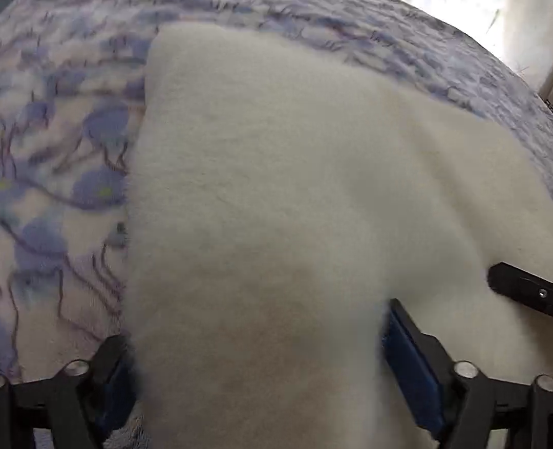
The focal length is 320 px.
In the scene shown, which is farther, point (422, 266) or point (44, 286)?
point (44, 286)

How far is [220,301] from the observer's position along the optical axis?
0.261 ft

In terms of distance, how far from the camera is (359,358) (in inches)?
3.42

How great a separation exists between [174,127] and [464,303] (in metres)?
0.146

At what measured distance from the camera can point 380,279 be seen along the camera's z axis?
103mm

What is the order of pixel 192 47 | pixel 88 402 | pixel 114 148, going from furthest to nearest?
pixel 114 148, pixel 192 47, pixel 88 402

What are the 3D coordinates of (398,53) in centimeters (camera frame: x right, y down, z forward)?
(20.3, -28.0, 43.6)

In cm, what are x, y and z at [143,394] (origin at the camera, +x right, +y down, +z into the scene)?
(-3.6, 4.7, 7.3)

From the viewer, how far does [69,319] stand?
147 mm

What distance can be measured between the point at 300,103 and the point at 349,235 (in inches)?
2.44

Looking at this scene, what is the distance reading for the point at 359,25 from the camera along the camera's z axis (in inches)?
18.44

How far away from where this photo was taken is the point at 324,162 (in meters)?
0.116

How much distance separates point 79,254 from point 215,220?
5.13 inches

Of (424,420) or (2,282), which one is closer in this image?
(424,420)

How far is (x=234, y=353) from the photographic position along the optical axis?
0.247 feet

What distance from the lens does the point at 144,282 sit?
8.2 cm

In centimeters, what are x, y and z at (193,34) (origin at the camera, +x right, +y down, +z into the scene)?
(-4.7, -11.0, 15.4)

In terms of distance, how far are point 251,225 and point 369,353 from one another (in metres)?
0.054

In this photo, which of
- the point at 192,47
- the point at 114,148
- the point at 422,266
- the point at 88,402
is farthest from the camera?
the point at 114,148

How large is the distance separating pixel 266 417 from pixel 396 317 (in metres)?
0.055

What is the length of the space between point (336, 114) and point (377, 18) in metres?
0.593

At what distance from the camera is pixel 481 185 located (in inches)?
6.75

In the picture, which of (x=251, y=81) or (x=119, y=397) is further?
(x=251, y=81)
